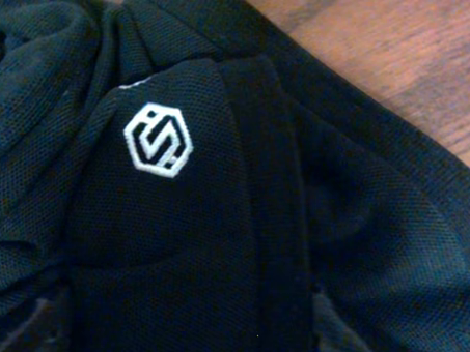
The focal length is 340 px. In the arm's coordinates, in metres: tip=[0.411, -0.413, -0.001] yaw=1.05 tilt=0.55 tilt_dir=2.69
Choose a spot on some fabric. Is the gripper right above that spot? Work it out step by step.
Fabric: at (121, 150)
Going straight down, the gripper lands at: (186, 308)
Offset right in the image ≈ -0.016 m
Offset up in the image ≈ 0.043 m
Image right, in the arm's axes = (cos(yaw), sin(yaw)) = (cos(1.05), sin(1.05)) = (0.498, 0.867)
Image up, in the arm's axes = (-sin(yaw), cos(yaw)) = (-0.867, 0.498)
Move = offset right × image right + offset up × image up = -0.016 × (0.498, 0.867) + 0.043 × (-0.867, 0.498) = (-0.045, 0.008) m
Target = tip + move = (0.411, -0.413) + (-0.045, 0.008) = (0.366, -0.405) m
Distance to move = √((-0.045)² + 0.008²) = 0.046 m
Lined up (within 0.02 m)? 0.046 ≥ 0.02, so no
